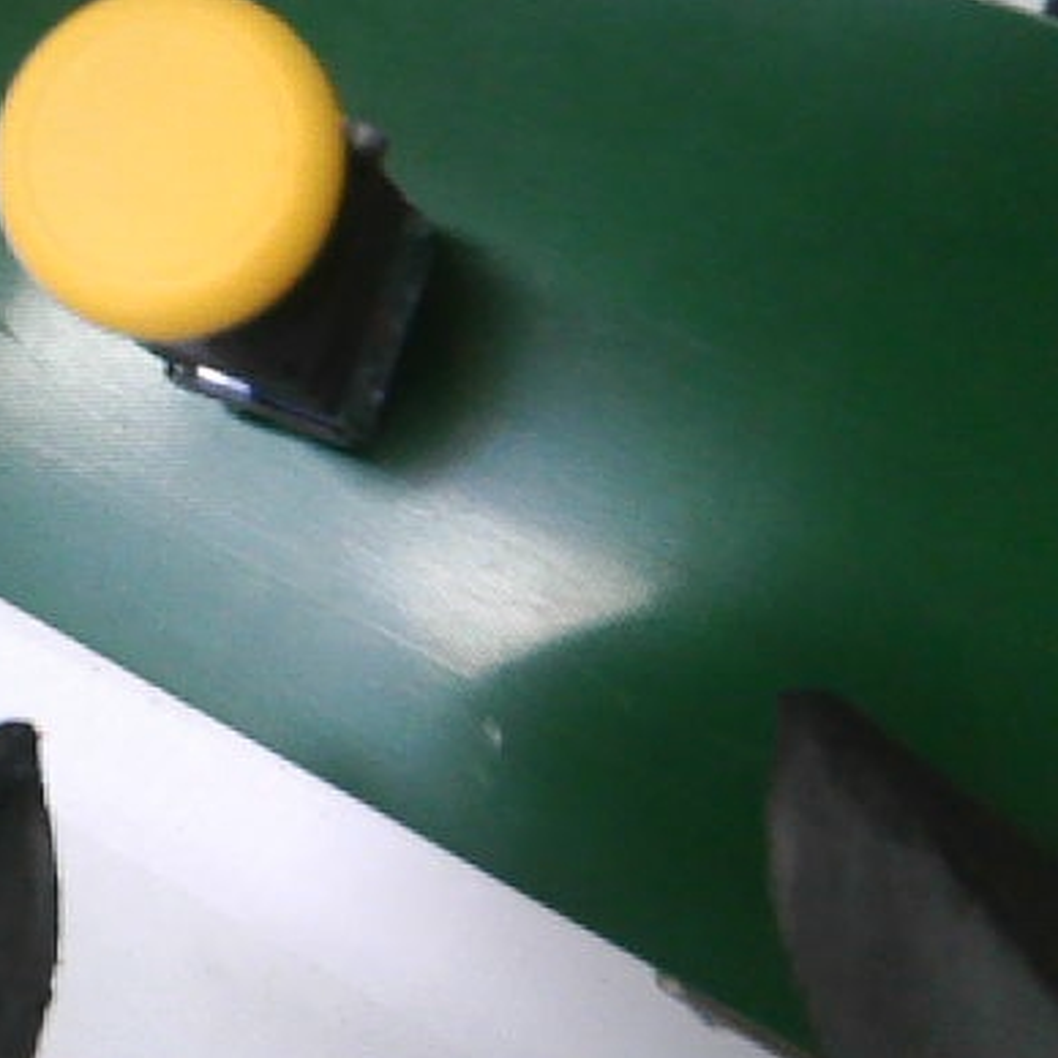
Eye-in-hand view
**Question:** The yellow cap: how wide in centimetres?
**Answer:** 3

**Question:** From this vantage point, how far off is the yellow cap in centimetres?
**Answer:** 13

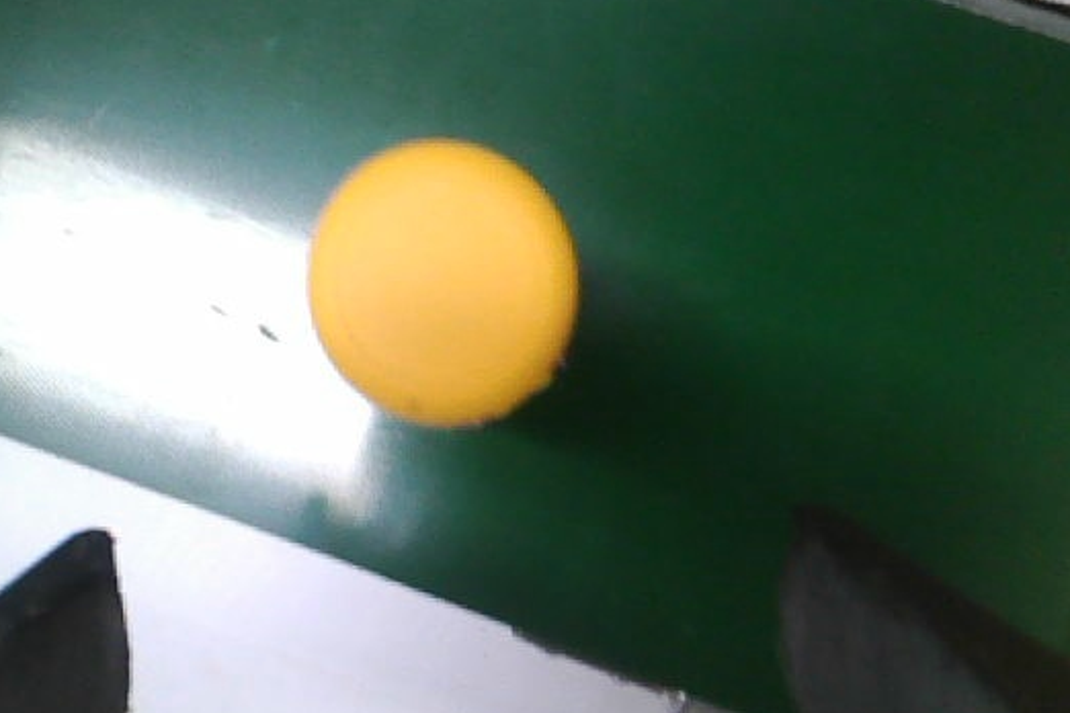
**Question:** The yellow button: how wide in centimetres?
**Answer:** 3

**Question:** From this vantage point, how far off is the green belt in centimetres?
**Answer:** 22

